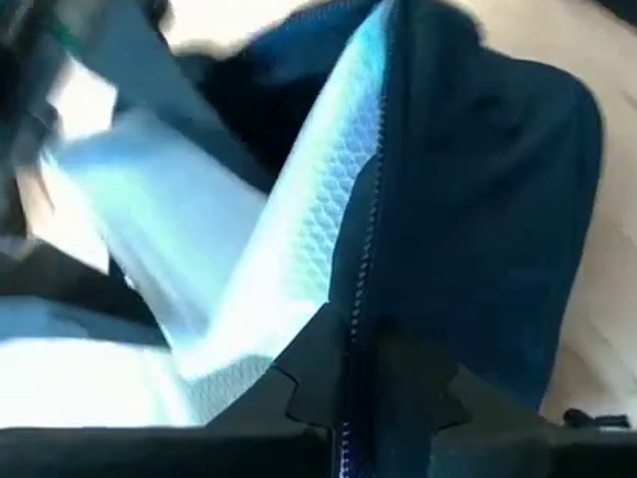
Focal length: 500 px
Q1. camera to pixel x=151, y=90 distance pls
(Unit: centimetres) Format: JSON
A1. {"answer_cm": 14.6}

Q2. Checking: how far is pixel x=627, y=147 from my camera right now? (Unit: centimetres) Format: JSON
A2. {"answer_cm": 19.6}

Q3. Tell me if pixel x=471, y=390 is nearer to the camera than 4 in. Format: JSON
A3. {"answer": true}

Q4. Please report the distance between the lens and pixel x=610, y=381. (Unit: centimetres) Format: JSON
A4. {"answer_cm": 19.6}

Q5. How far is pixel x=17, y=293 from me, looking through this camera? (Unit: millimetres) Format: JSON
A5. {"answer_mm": 151}

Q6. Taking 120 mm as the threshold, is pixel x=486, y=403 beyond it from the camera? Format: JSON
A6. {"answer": false}

